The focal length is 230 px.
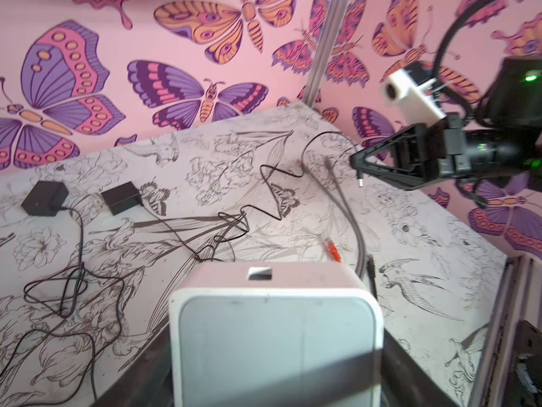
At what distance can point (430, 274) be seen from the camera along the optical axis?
0.453 m

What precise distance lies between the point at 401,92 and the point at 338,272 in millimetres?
280

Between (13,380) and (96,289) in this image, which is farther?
(96,289)

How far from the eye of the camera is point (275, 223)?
1.475ft

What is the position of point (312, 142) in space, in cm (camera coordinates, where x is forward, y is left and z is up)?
(66.0, -12.0, 16.7)

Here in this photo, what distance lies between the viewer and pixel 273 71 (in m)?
0.659

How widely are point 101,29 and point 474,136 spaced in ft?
1.837

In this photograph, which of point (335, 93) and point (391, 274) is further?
point (335, 93)

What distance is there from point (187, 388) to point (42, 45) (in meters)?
0.495

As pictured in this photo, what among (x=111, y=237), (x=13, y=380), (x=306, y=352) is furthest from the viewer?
(x=111, y=237)

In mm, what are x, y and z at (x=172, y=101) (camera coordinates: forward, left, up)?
(523, 224, 218)

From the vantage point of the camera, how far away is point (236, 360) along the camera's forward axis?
0.245 ft

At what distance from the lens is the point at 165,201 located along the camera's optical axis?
0.427 meters

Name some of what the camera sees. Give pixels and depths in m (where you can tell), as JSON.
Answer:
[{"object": "plug", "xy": [360, 181]}, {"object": "switch", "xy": [275, 331], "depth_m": 0.073}]

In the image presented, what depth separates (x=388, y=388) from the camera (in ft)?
0.239

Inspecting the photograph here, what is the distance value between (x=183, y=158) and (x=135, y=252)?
221 mm

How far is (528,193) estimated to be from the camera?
50.0 cm

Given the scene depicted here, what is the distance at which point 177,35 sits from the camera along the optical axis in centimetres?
44.6
